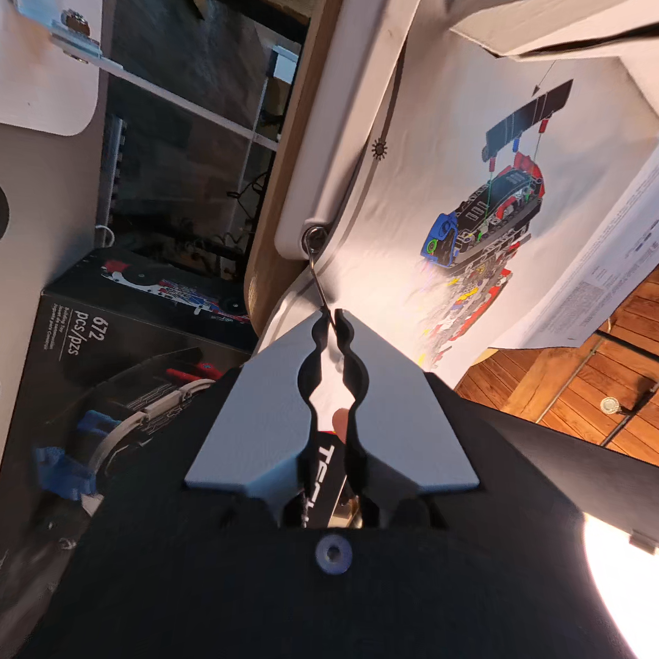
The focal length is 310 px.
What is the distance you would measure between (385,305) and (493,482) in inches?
4.15

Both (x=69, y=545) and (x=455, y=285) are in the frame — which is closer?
(x=455, y=285)

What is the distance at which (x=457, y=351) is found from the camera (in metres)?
0.231

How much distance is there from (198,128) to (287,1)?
825 millimetres

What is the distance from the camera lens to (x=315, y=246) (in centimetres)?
12.1

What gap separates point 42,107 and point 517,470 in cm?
27.4

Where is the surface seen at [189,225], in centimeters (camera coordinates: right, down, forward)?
(-100.9, -75.1, 227.5)

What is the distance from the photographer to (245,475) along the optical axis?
0.065m

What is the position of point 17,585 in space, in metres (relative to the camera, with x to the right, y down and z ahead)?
(-0.252, 0.208, 0.246)

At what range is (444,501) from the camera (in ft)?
0.194

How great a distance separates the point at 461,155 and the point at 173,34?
195.9cm

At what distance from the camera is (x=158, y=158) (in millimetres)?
1621

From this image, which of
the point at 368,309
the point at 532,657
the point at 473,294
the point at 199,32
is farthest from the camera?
the point at 199,32

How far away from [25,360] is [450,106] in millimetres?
300

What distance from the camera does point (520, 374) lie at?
124.71 inches

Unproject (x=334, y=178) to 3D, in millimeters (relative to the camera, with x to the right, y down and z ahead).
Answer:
(2, -52, 107)

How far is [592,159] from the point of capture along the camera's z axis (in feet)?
0.515

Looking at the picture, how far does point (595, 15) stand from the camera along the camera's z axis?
6.8 cm

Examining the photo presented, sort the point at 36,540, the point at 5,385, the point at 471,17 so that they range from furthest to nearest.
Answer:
the point at 36,540
the point at 5,385
the point at 471,17

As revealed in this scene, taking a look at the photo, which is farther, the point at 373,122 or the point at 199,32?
the point at 199,32

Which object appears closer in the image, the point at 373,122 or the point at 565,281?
the point at 373,122

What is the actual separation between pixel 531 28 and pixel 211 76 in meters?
2.448

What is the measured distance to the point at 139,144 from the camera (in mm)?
1435
